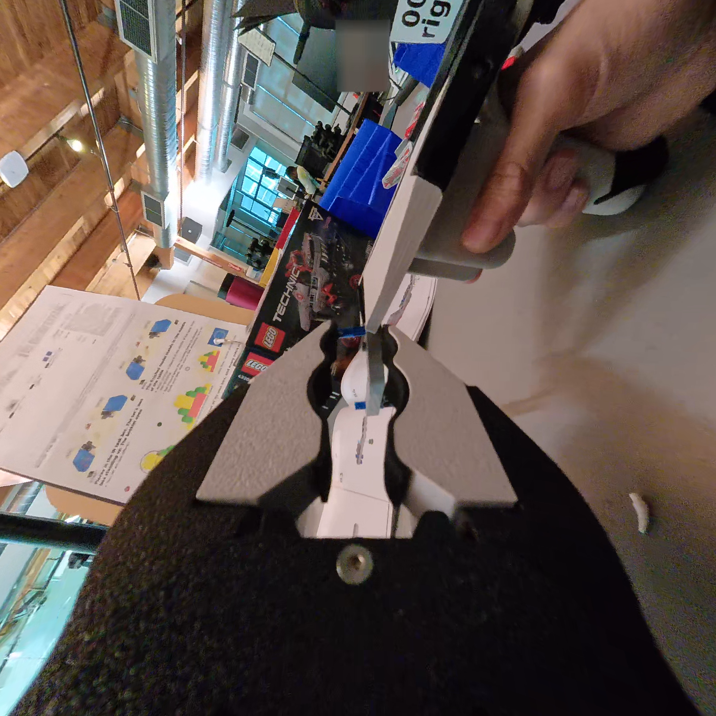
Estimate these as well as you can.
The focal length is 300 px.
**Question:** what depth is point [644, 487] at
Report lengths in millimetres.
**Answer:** About 115 millimetres.

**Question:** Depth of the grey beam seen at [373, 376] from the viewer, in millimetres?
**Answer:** About 140 millimetres.

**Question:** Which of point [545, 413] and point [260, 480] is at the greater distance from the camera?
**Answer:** Point [545, 413].

